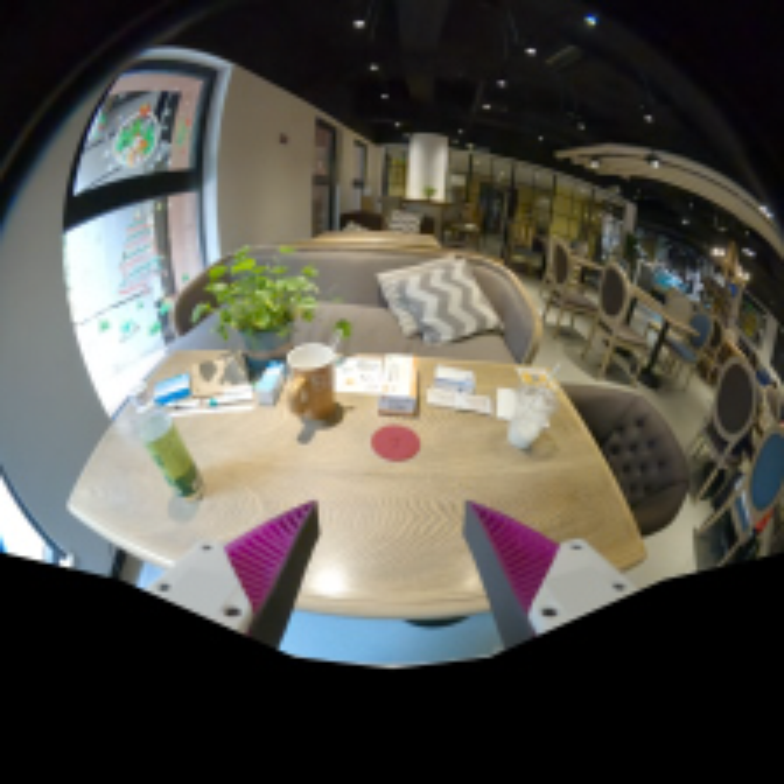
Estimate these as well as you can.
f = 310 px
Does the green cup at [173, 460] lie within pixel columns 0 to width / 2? yes
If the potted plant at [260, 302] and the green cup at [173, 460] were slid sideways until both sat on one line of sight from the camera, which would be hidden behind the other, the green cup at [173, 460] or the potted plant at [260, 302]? the potted plant
